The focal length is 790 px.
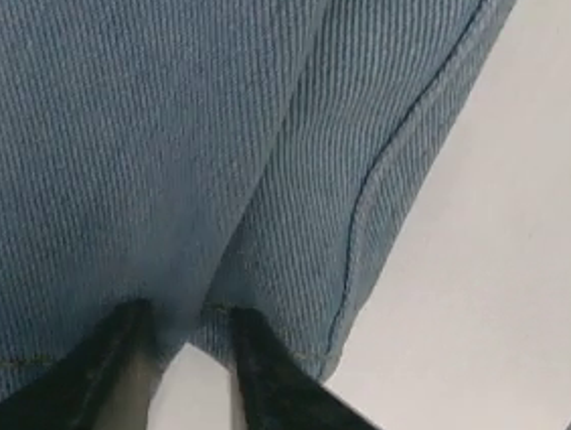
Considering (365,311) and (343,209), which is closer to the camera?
(343,209)

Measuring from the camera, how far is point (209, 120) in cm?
13.3

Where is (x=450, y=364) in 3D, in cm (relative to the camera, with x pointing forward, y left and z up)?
(19.5, -4.0, -3.6)

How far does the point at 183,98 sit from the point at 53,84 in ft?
0.071

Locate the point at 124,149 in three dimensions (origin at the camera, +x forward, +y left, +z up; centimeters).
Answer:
(13.5, 2.8, 1.1)

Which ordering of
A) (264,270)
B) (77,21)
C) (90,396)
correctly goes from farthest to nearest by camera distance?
1. (264,270)
2. (77,21)
3. (90,396)

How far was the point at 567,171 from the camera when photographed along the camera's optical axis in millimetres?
169

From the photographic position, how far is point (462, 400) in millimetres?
204

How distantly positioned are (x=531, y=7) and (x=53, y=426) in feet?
0.362

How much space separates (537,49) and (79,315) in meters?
0.099

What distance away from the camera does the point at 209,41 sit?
0.127 meters

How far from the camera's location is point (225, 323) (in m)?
0.157

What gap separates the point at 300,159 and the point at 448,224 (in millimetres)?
44

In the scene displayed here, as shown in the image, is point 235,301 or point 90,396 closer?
point 90,396

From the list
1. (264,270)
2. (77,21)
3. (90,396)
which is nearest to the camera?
(90,396)

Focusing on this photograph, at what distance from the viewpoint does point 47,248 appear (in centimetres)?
14.1

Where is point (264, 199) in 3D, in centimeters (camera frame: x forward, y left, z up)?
(14.5, 0.4, 0.3)

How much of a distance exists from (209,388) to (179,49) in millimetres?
86

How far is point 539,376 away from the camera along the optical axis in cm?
20.5

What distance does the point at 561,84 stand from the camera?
0.157 metres

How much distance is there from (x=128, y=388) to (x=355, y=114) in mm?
60

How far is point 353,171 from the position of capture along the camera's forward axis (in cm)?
14.4

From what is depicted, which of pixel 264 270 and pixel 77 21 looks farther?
pixel 264 270
